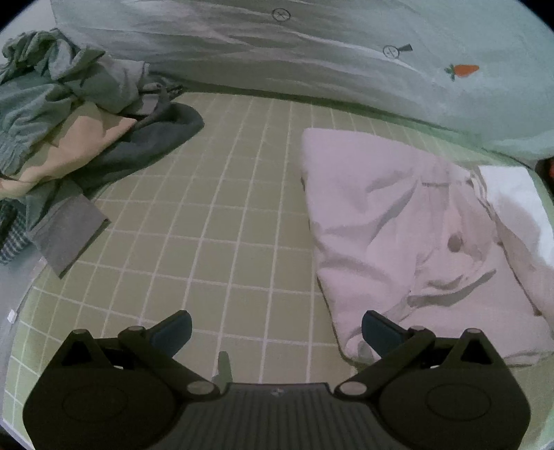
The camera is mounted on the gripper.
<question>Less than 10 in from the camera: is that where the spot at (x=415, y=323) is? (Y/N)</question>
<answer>Y</answer>
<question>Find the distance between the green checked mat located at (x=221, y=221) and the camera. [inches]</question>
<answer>Approx. 10.5 in</answer>
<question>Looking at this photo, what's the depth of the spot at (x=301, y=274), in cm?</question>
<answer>Approx. 24.0 cm</answer>
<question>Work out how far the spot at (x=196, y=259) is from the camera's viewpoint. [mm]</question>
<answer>Approx. 240 mm</answer>
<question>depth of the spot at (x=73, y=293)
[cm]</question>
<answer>Approx. 20.2 cm</answer>
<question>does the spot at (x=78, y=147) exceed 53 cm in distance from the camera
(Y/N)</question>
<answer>N</answer>
